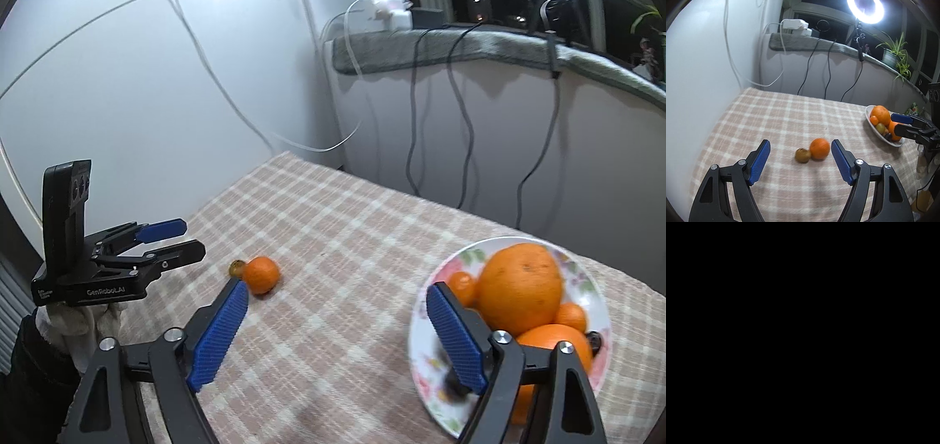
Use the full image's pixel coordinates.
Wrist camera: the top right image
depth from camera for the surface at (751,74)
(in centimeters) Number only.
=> 37.6
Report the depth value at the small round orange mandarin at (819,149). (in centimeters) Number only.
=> 17.1
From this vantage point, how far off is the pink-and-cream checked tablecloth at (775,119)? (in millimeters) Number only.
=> 244
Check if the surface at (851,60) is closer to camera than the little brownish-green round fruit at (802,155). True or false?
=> false
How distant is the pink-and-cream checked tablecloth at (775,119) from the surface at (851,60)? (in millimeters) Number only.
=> 436
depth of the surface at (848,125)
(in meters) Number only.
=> 0.267
